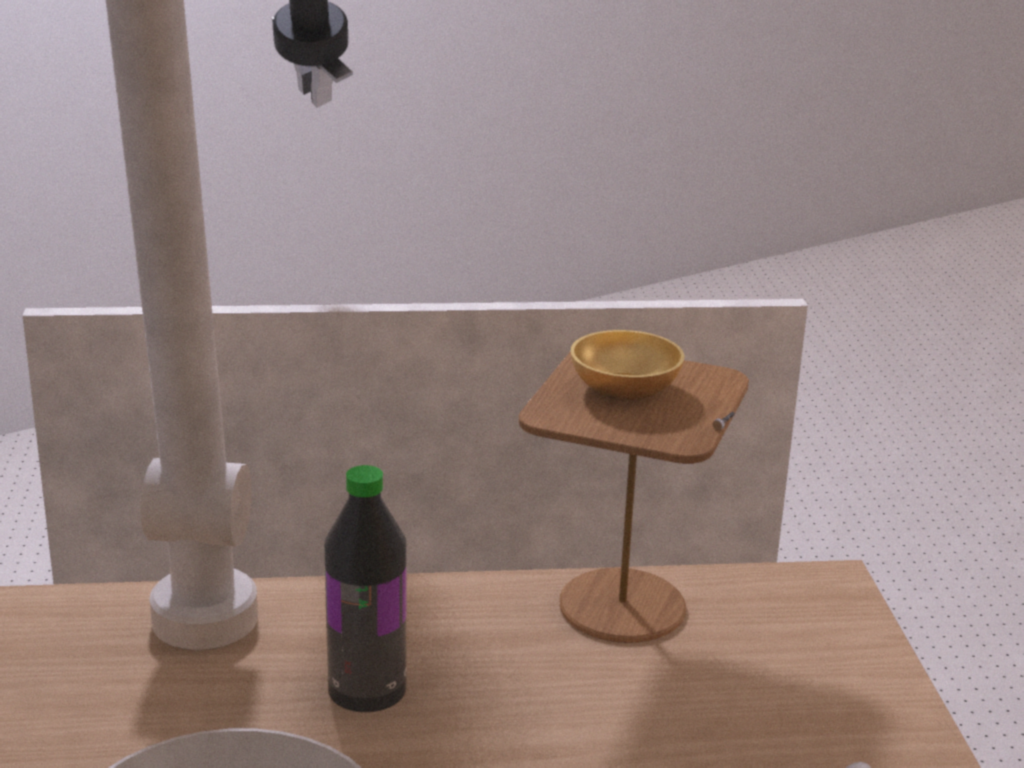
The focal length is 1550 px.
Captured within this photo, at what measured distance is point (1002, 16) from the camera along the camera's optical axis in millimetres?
4955

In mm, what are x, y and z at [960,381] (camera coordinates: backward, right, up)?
(-3987, 1153, 6)

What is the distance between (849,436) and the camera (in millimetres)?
3687

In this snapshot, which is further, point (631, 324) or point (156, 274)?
point (631, 324)

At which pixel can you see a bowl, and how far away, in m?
[626,360], 1.408 m

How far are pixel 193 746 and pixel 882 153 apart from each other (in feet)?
13.343

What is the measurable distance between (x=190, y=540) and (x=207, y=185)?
2.386 meters

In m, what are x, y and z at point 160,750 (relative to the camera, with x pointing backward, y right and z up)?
(-1.192, -0.270, -0.282)

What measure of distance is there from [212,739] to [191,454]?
242mm

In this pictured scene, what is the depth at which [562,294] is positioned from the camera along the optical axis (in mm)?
4358

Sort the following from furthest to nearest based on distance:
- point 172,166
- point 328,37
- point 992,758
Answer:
point 992,758, point 328,37, point 172,166

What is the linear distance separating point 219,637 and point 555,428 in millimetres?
357

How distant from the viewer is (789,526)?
329.7 cm

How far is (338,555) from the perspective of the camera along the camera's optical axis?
4.104 feet

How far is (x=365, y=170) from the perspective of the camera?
3.844 meters

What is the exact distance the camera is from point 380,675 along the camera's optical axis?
1296 mm

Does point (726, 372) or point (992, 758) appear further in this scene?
point (992, 758)

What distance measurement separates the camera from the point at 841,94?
468.0cm
